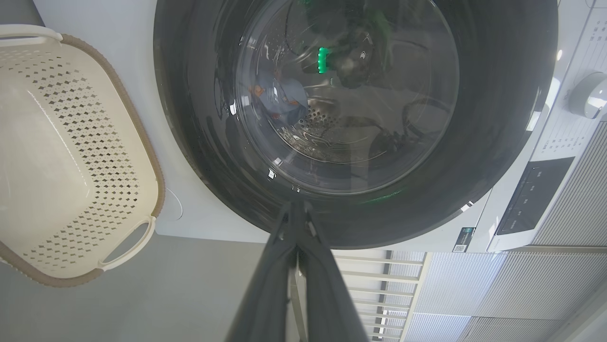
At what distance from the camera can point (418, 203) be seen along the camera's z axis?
1.070 ft

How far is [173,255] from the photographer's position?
1.934ft

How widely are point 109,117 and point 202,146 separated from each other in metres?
0.171

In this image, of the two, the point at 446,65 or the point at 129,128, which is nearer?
the point at 446,65

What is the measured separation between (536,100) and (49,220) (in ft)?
2.244

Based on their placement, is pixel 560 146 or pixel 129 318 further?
pixel 129 318

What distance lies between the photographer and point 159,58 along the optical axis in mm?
280

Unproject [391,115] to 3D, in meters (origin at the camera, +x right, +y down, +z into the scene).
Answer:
(0.124, -0.069, 0.321)

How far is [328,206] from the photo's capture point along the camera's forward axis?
14.18 inches

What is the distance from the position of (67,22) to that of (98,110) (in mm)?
130

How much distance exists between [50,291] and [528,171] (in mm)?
724

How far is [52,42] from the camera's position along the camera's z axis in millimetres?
259

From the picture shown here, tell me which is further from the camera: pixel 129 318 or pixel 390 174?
pixel 129 318

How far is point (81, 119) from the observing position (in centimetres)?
35.9

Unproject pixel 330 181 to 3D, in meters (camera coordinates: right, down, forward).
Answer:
(0.043, 0.025, 0.365)

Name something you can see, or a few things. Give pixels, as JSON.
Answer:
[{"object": "clothes", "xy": [280, 97]}]

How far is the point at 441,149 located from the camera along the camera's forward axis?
0.300 m

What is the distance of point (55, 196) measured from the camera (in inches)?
14.37
